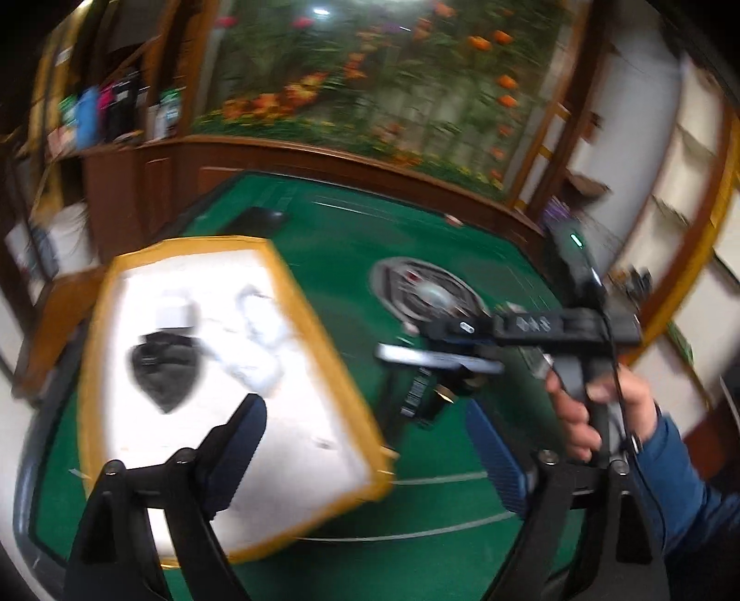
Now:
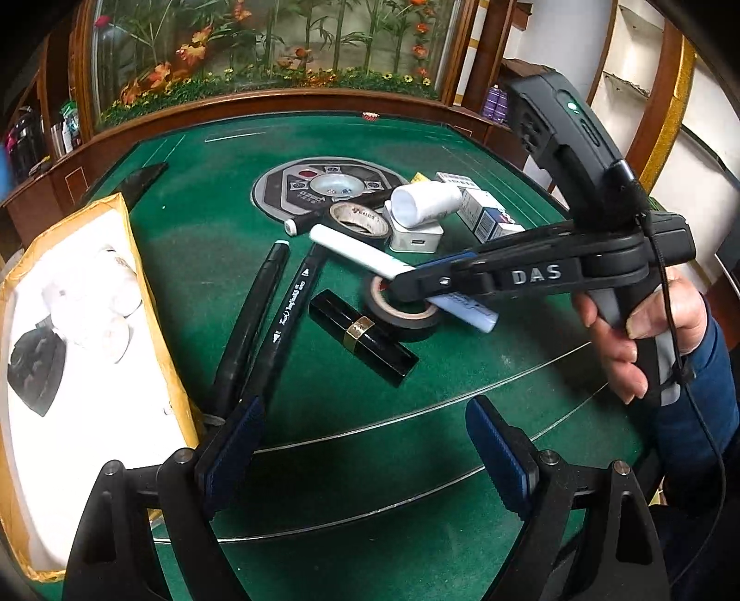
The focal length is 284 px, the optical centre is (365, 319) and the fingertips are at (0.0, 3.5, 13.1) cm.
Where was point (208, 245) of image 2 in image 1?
[341, 321]
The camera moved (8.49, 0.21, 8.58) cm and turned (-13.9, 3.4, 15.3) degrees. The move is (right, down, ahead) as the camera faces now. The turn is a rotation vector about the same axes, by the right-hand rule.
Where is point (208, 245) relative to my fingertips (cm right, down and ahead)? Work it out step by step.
Match in image 1: (341, 321)
Lens distortion: too large to triangulate
Depth by eye: about 21.4 cm
Right of the camera: about -13.7 cm
Down from the camera: about -6.4 cm
From the fingertips = (right, down, depth) - fingertips = (-13.7, -6.4, 21.4) - (0.0, 3.5, 13.1) = (-13.7, -9.9, 8.3) cm
Between the fingers? no
